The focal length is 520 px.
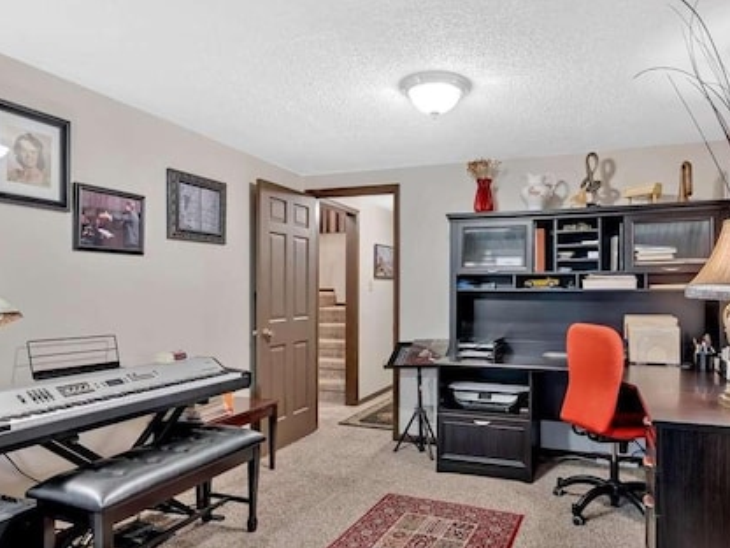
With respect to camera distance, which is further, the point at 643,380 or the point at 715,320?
the point at 715,320

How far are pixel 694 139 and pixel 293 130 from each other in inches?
108

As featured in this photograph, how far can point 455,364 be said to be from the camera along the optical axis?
3635 mm

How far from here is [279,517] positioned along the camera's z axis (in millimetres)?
2913

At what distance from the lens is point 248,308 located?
13.7 ft

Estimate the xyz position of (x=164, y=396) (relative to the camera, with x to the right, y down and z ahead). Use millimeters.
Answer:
(-968, 602, 2638)

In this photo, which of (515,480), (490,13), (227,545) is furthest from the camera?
(515,480)

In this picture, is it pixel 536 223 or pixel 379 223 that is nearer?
pixel 536 223

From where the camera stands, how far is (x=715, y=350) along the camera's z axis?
10.7ft

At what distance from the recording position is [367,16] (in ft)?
6.98

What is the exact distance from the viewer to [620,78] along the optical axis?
257cm

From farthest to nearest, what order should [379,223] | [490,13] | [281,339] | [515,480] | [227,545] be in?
[379,223]
[281,339]
[515,480]
[227,545]
[490,13]

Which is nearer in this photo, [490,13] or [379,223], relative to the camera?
[490,13]

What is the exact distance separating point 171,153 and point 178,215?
1.27ft

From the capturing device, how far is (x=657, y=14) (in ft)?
6.57

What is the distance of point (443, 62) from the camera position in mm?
2489

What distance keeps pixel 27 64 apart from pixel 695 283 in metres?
3.28

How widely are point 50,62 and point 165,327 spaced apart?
1.54 meters

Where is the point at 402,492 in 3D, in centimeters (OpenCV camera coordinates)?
(24, 138, 322)

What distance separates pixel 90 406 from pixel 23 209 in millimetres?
1035

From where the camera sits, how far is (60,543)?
236 centimetres

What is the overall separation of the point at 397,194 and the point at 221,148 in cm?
144

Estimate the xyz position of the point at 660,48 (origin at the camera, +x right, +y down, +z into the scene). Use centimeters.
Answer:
(131, -100, 226)
